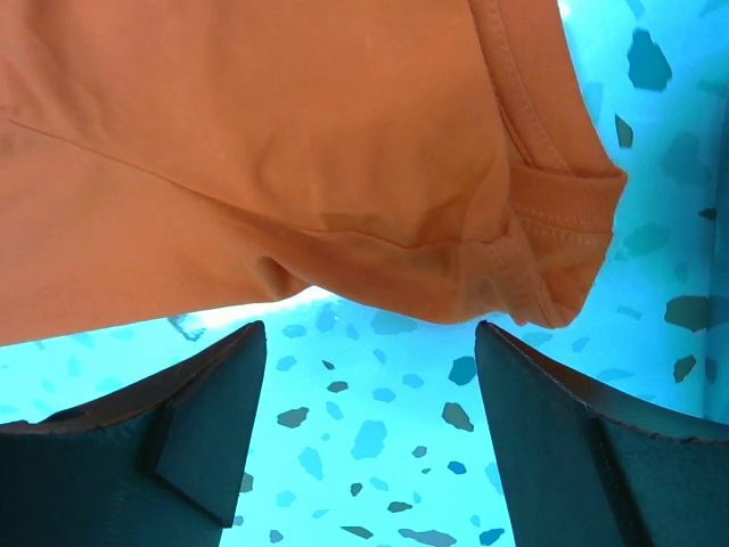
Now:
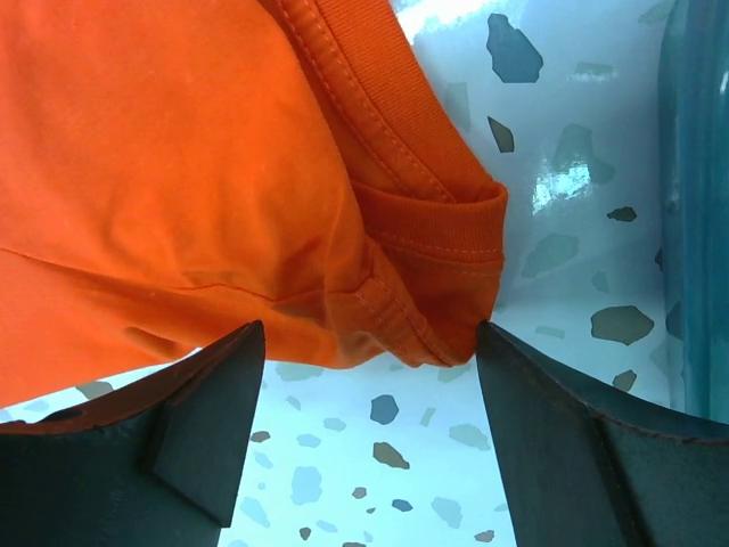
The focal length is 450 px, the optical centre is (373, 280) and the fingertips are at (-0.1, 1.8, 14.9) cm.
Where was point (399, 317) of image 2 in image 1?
[523, 273]
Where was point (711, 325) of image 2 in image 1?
out of view
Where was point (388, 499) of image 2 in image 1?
[446, 461]
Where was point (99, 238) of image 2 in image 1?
[249, 174]
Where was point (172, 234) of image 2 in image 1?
[323, 177]
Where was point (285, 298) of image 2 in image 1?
[417, 246]
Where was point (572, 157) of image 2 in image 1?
[679, 160]
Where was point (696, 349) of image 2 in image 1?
out of view
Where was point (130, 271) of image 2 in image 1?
[269, 208]
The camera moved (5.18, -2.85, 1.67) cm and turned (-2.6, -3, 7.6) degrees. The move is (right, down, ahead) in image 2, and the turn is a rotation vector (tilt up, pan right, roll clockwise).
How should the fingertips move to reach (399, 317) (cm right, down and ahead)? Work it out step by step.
In image 1: (523, 273)
Lens distortion: small
With the camera's turn undone = (523, 273) rotated by (2.6, 3, -7.6) degrees = (546, 230)
Parallax in x = 546 - 399 = 147 px
Pixels from centre = 546 - 373 = 173 px
Depth = (focal length * move right - pixels from centre * move ahead) / parallax = (450 * 5.18 - 173 * 1.67) / 147 = (2331 - 288.91) / 147 = 2042.09 / 147 = 13.9 cm
Right of the camera = (x - centre x) * depth / focal length = (399 - 373) * 13.9 / 450 = 0.8 cm
Down from the camera = (y - centre y) * depth / focal length = (317 - 280) * 13.9 / 450 = 1.1 cm
From the fingertips = (right, down, depth) - fingertips = (0.8, 1.1, 13.9) - (-0.1, 1.8, 14.9) = (0.9, -0.7, -1.0) cm
If I closed now, would that point be between the fingertips? maybe
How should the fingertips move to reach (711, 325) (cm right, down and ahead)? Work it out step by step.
In image 1: out of view, so can't triangulate
Depth ≈ 13.3 cm
Right of the camera = (x - centre x) * depth / focal length = (711 - 373) * 13.3 / 450 = 10.0 cm
Down from the camera = (y - centre y) * depth / focal length = (325 - 280) * 13.3 / 450 = 1.3 cm
From the fingertips = (right, down, depth) - fingertips = (10.0, 1.3, 13.3) - (-0.1, 1.8, 14.9) = (10.1, -0.5, -1.6) cm
If I closed now, would that point be between the fingertips? no
